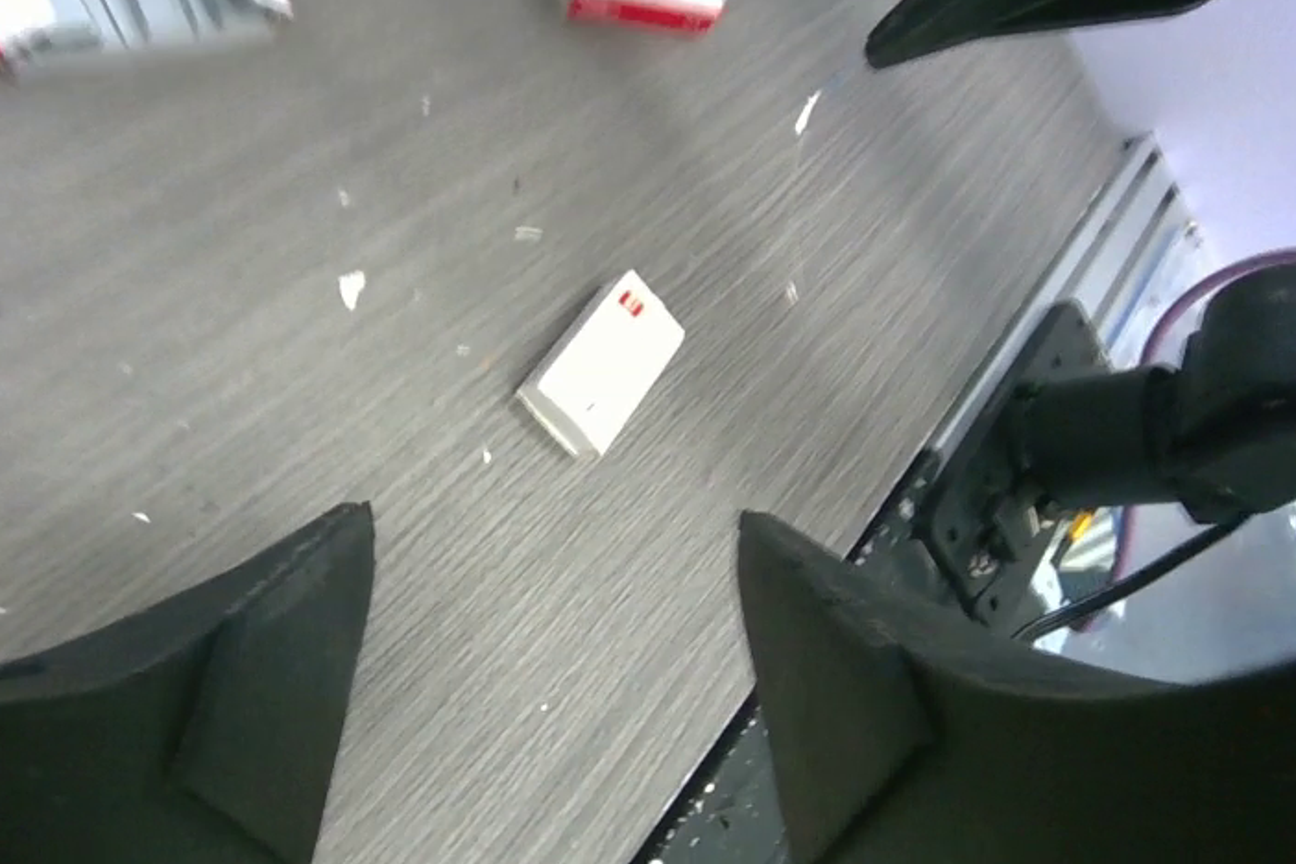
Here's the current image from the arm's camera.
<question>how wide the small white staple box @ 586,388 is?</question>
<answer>0.034 m.</answer>
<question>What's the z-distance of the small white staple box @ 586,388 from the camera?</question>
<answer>0.248 m.</answer>
